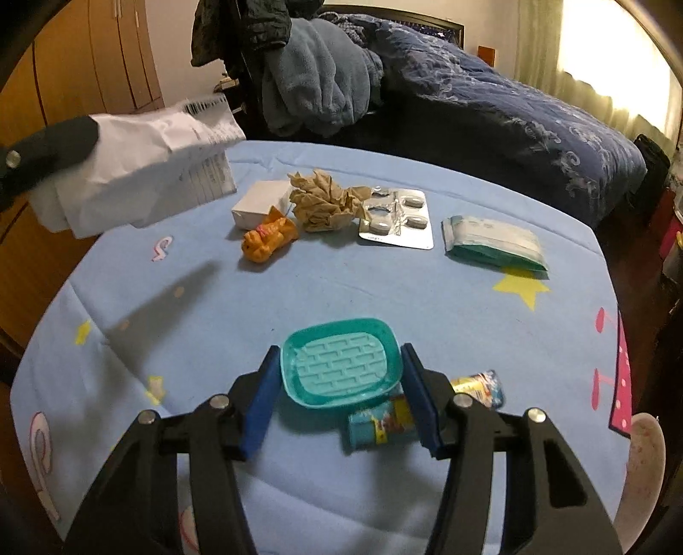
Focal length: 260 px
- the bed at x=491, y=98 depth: 15.7 inches.
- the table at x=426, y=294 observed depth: 6.2 inches.
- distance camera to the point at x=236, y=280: 6.7 inches.
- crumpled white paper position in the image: x=141, y=171
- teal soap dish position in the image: x=341, y=363
